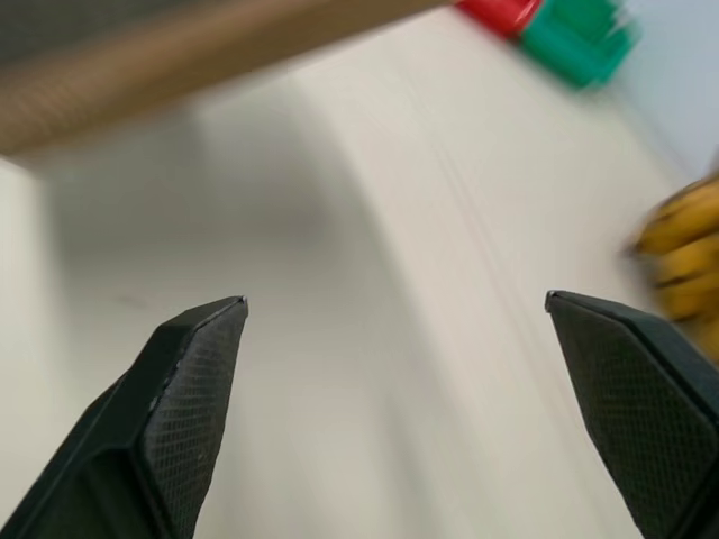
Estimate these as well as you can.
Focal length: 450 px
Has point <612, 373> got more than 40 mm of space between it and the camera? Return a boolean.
true
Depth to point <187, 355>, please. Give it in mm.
about 70 mm
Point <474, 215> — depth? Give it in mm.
about 334 mm
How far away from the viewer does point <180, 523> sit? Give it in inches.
about 2.6 in
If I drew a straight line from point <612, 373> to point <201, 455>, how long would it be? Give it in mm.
about 72 mm
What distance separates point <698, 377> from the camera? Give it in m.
about 0.062 m
